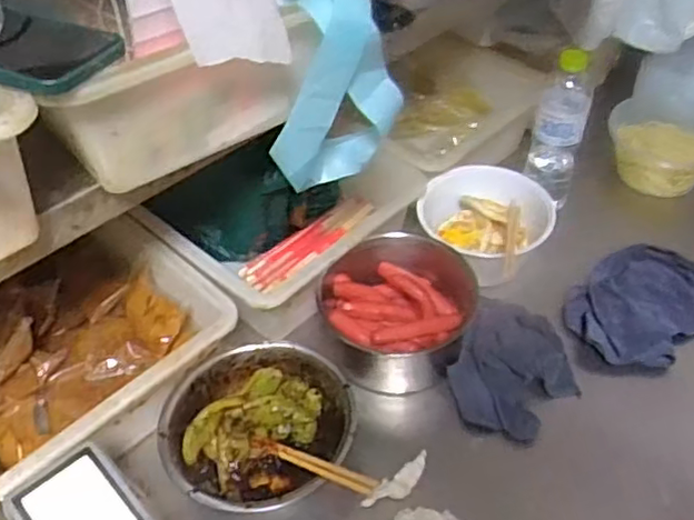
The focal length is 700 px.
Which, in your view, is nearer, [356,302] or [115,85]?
[115,85]

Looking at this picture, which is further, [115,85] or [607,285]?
[607,285]

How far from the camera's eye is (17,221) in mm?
496

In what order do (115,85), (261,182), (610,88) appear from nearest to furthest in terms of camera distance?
(115,85), (261,182), (610,88)

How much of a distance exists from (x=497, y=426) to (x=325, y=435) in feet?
0.592

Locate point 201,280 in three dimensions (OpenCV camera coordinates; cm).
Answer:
(-15.5, 2.2, 75.6)

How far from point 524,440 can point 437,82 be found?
64.1 centimetres

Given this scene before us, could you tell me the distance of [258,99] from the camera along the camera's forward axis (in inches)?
23.31

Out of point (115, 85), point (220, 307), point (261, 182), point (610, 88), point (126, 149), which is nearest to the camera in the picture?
point (115, 85)

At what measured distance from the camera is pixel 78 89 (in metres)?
0.454

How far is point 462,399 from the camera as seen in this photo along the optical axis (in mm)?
744

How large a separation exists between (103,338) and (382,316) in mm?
305

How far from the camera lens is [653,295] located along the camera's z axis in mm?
816

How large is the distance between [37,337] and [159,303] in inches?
5.35

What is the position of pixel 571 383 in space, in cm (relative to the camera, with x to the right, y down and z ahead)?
(24.5, 13.6, 75.1)

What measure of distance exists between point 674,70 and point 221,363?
2.701 feet

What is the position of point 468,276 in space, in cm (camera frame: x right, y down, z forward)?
(13.5, 1.8, 76.9)

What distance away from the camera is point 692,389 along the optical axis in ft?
2.494

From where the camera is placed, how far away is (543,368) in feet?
2.456

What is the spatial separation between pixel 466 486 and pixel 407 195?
13.68 inches

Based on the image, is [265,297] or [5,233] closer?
[5,233]

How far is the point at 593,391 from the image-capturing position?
0.744 metres

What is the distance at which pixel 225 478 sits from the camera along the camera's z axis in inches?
27.28
